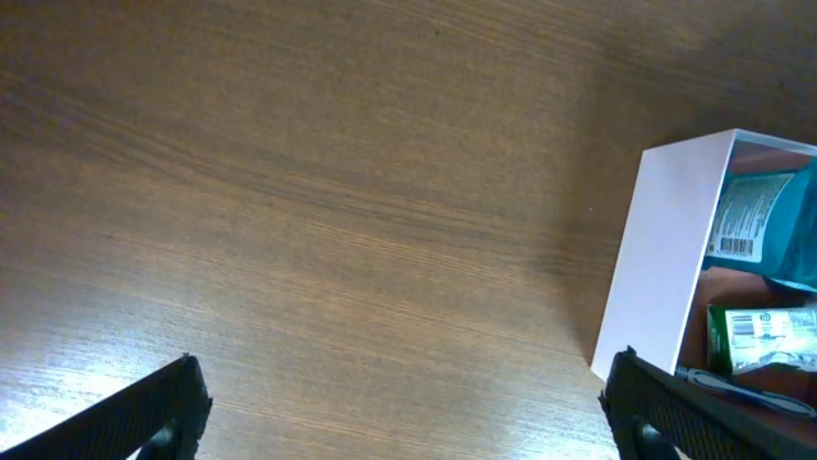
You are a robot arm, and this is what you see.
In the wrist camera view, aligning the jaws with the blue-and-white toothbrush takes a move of 31 centimeters right and 21 centimeters down.
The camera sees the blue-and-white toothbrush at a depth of 34 centimeters.
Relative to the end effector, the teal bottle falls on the right.
